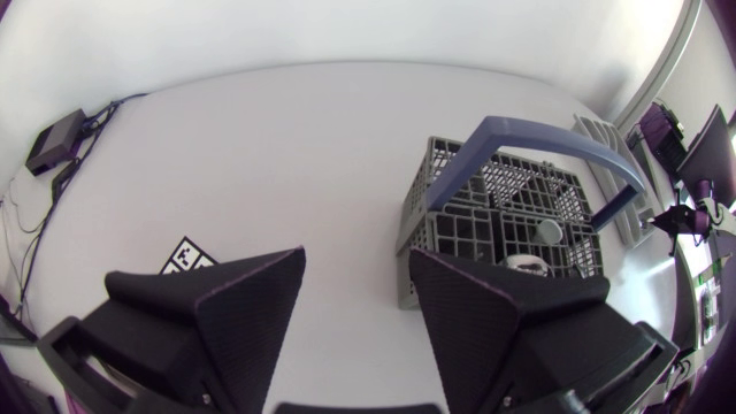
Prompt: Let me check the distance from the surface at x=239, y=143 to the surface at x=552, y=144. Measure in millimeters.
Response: The direct distance between the surface at x=239, y=143 and the surface at x=552, y=144 works out to 385 mm.

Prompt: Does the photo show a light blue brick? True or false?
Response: False.

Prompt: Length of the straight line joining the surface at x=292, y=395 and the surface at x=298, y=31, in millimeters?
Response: The distance separating the surface at x=292, y=395 and the surface at x=298, y=31 is roughly 575 mm.

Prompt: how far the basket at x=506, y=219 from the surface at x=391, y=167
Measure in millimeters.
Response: The basket at x=506, y=219 and the surface at x=391, y=167 sit about 194 mm from each other.

